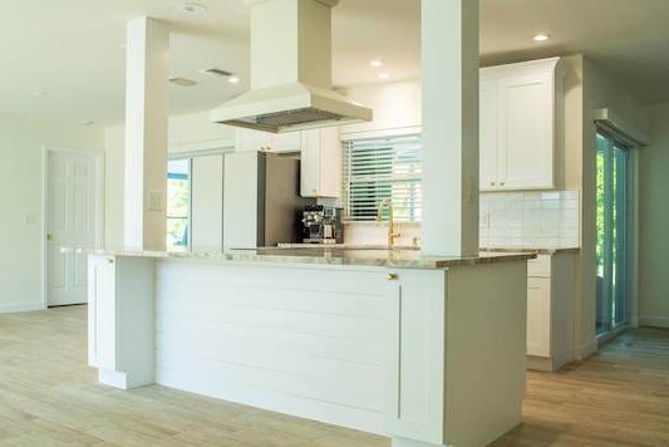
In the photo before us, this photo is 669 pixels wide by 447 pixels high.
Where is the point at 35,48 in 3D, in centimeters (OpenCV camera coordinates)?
(-233, -137, 473)

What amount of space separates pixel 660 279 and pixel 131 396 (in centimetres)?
563

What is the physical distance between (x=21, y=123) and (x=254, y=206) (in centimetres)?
376

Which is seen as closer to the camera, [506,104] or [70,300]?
[506,104]

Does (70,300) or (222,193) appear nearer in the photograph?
(222,193)

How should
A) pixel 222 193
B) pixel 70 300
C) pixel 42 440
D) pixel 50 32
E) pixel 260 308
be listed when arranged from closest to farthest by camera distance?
pixel 42 440 < pixel 260 308 < pixel 50 32 < pixel 222 193 < pixel 70 300

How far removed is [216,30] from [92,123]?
14.4 ft

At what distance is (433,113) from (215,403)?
80.5 inches

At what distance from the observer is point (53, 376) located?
4097mm

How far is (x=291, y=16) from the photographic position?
3.53 m

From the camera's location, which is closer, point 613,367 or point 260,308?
point 260,308

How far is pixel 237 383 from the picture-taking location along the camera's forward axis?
3.46 metres

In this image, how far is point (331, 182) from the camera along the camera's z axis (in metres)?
5.93

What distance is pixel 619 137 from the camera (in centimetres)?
587

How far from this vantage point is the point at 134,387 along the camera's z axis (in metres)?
3.78

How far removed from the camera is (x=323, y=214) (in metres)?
5.88

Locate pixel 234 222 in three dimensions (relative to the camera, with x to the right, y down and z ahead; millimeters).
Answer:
(-963, -5, 5764)

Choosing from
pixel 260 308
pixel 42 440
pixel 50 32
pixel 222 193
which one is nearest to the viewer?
pixel 42 440

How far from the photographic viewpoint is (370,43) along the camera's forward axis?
4554mm

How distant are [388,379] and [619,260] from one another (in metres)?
4.60

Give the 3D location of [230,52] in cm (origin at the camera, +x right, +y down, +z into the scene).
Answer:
(-82, -135, 479)

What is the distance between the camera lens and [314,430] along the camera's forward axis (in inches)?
117

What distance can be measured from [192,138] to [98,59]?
237 centimetres
